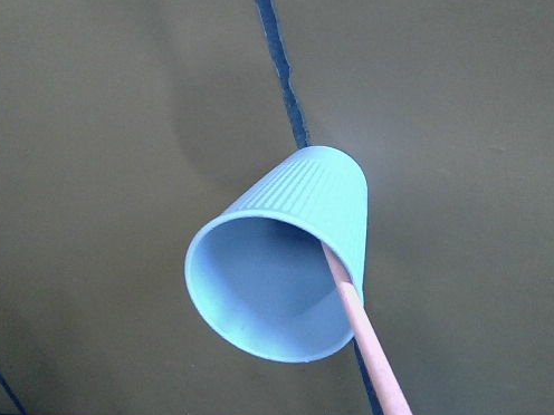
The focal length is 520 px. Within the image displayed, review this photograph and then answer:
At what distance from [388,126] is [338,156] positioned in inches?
1.26

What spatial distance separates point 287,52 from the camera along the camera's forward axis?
0.28 m

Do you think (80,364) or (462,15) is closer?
(462,15)

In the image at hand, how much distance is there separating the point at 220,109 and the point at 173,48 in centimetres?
4.4

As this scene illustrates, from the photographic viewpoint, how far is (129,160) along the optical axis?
1.164 feet

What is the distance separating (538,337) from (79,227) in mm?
333

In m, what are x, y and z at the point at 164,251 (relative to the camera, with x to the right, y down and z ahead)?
(-0.083, 0.033, 0.386)

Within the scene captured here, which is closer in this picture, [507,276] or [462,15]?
[462,15]

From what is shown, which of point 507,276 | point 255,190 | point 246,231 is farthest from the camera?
point 507,276

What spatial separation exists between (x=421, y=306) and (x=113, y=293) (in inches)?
9.67

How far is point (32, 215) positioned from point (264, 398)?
0.24m

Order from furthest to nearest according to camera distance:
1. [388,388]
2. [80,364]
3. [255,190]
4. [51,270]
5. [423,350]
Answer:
[80,364]
[51,270]
[423,350]
[255,190]
[388,388]

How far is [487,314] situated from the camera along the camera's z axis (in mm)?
324

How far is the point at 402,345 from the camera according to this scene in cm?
35.8

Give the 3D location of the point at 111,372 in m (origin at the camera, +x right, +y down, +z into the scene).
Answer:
(-0.153, 0.152, 0.479)

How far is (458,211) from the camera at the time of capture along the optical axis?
29.8 cm

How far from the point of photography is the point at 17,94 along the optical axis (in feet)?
1.17

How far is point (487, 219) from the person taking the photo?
0.966ft

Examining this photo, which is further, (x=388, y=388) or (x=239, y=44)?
(x=239, y=44)

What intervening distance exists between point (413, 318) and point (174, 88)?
0.21m

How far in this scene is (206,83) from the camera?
30.9 centimetres

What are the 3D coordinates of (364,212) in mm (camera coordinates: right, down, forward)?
(47, 3, 278)

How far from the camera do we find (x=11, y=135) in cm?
37.6
